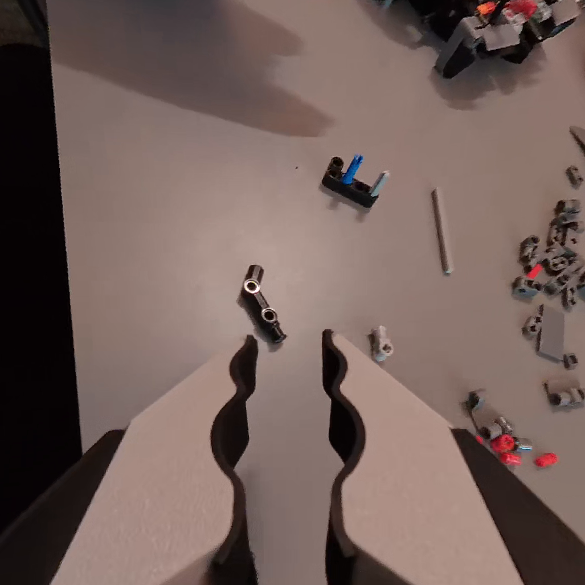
**For this image, determine the depth of the point at [563, 219]. (in millimetres)**
308 mm

**Which sits closer to the camera, the point at [163, 239] or the point at [326, 45], in this frame?**
the point at [163, 239]

**Tell me whether the point at [482, 404] is closer to the camera than the point at [289, 80]. Reply YES or NO.**
YES

**The point at [152, 52] vs the point at [52, 338], which is nearer the lens?**
the point at [52, 338]

**Next, the distance between the point at [152, 52] and the point at [52, 338]. (in millimetres)**
161 mm

